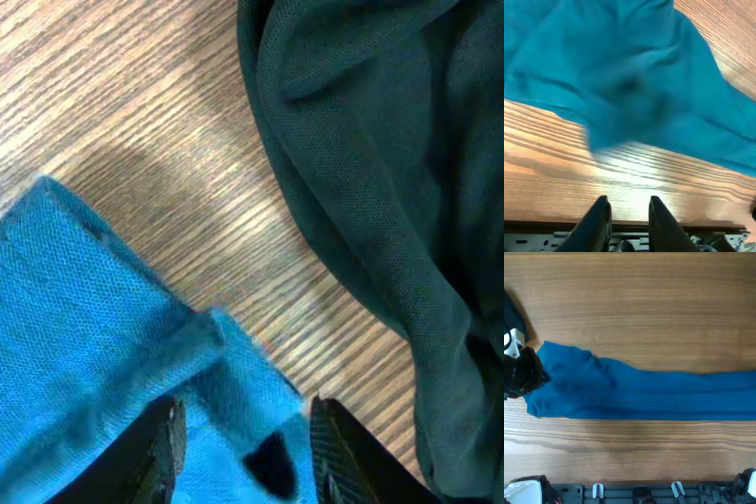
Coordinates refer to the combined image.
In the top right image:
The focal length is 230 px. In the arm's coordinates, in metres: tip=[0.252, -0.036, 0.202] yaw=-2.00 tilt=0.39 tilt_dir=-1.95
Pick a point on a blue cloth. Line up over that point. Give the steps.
Blue cloth: at (616, 83)
Where the gripper would land: (564, 85)
Error right in the picture ~ 0.066 m
Error up in the picture ~ -0.004 m
Picture right, in the arm's axes = (cos(yaw), sin(yaw)) = (cos(-2.00), sin(-2.00)) = (-0.416, -0.909)
Picture up, in the arm's axes = (-sin(yaw), cos(yaw)) = (0.909, -0.416)
Move = error right * picture right + error up * picture up = 0.066 * (-0.416, -0.909) + (-0.004) * (0.909, -0.416) = (-0.031, -0.058) m
Goal = tip + move = (0.252, -0.036) + (-0.031, -0.058) = (0.221, -0.094) m
Length of the move = sqrt((-0.031)**2 + (-0.058)**2) = 0.066 m
Already lined up (within 0.02 m)? 0.066 >= 0.02, so no
